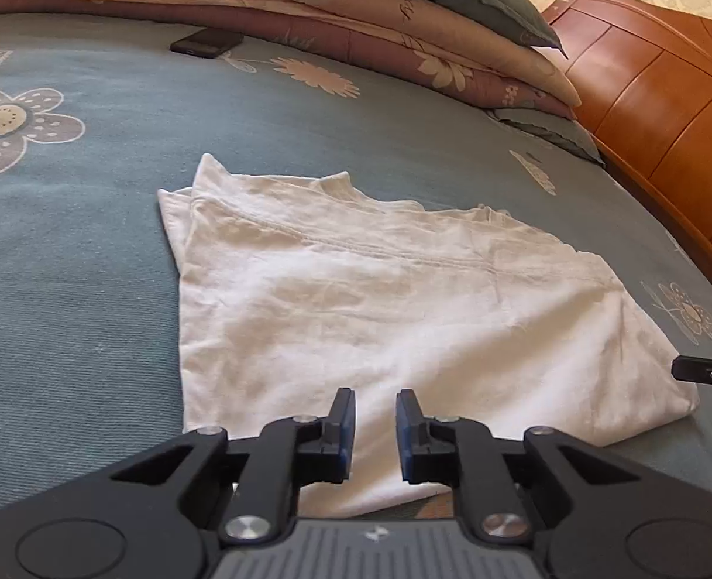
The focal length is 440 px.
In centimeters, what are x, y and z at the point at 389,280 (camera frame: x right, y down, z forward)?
(2.3, -0.6, 30.0)

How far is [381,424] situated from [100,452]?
131mm

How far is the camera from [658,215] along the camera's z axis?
0.927 metres

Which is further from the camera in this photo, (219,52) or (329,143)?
(219,52)

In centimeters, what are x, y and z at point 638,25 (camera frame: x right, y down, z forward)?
(93.0, -89.4, 103.5)

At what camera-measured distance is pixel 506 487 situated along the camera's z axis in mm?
69

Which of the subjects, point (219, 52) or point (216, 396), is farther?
point (219, 52)

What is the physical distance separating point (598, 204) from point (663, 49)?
0.775 metres

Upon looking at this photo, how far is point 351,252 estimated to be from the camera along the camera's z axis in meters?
0.313

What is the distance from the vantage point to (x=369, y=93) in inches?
26.31

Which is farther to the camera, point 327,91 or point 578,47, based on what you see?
point 578,47

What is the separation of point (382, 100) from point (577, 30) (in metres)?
1.153

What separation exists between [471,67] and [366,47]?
273mm

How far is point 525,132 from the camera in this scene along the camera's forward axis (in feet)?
3.243

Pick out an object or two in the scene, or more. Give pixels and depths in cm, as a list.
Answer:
- woven teal bedsheet (42, 276): 19.5 cm

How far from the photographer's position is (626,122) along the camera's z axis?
3.413 ft

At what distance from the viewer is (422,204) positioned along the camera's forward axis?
1.414 ft

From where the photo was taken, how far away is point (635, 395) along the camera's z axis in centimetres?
30.5
